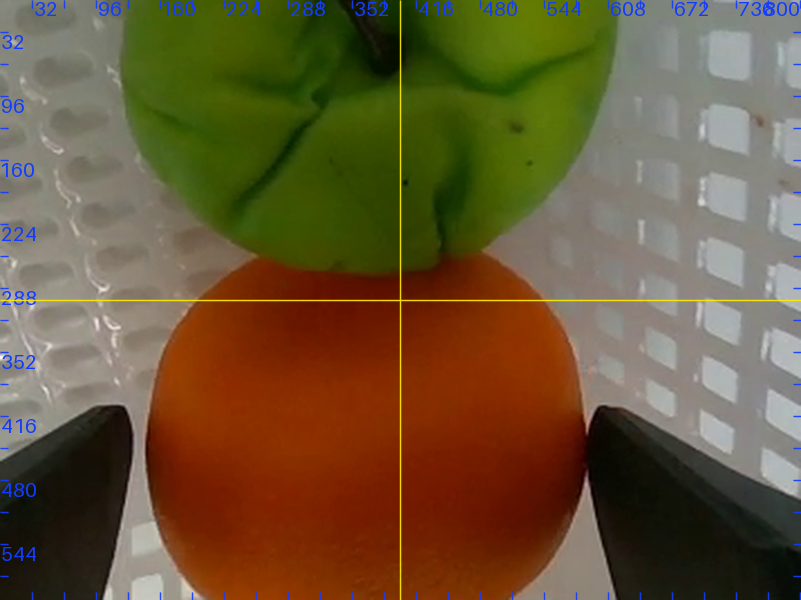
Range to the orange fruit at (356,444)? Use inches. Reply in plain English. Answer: Its depth is about 4.7in.
